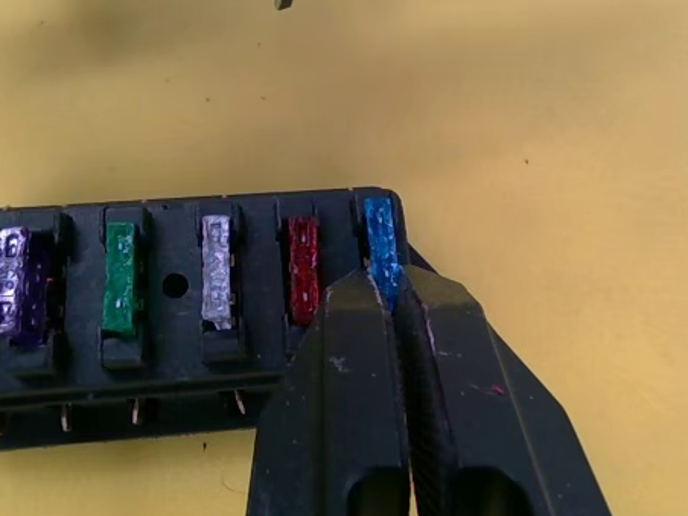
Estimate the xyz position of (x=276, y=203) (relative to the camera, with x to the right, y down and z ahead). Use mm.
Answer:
(-13, -11, 117)

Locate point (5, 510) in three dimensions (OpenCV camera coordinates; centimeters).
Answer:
(-6.8, 5.1, 12.2)

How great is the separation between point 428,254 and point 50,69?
0.351 feet

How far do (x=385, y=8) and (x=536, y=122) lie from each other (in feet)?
0.174

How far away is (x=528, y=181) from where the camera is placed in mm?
156

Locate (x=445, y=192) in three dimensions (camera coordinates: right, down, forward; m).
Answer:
(0.025, -0.017, 0.152)

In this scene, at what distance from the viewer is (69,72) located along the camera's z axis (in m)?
0.152

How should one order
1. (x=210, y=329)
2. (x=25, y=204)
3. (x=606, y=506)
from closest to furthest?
(x=606, y=506)
(x=210, y=329)
(x=25, y=204)

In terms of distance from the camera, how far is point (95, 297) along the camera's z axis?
0.366ft

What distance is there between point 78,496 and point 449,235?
10.0 centimetres

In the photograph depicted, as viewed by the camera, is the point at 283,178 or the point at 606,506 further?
the point at 283,178

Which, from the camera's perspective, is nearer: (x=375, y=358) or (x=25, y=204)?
(x=375, y=358)

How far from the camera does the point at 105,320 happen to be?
103mm

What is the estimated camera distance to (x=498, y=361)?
0.071 metres

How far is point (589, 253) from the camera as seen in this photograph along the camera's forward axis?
5.97 inches

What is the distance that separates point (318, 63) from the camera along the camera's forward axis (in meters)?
0.160

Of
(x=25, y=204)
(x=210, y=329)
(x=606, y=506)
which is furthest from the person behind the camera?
(x=25, y=204)

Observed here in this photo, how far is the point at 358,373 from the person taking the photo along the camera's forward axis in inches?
2.66

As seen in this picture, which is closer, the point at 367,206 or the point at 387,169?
the point at 367,206

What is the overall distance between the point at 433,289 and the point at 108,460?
0.082 meters

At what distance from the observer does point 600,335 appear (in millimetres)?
145
